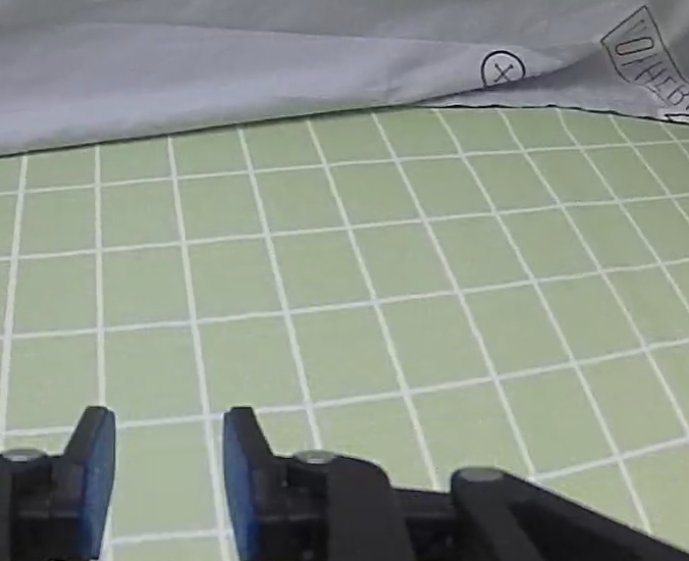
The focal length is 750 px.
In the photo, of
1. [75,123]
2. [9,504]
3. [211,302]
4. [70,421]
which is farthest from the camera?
[75,123]

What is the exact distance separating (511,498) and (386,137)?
1.067 feet

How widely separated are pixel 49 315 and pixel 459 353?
0.166 m

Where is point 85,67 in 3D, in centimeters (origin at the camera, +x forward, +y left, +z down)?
(37.3, 13.4, -11.3)

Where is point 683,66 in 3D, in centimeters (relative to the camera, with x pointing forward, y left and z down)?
(44.4, -22.5, -13.0)

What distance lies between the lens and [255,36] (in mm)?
393

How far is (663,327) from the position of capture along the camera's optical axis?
32.5cm

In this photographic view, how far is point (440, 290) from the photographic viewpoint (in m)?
0.326

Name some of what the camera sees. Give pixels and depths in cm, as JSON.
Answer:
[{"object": "green checked mat", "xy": [362, 302], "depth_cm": 31.7}]

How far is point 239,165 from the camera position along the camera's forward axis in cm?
37.2

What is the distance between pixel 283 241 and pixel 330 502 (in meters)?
0.253

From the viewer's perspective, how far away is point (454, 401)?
0.942 ft

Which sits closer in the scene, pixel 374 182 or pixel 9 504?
pixel 9 504

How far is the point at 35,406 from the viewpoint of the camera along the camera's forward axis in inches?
10.27

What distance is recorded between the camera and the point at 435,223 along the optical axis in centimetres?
35.6

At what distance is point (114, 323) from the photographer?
293 mm

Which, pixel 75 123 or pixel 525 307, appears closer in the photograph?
pixel 525 307

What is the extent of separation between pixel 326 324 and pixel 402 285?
40 mm
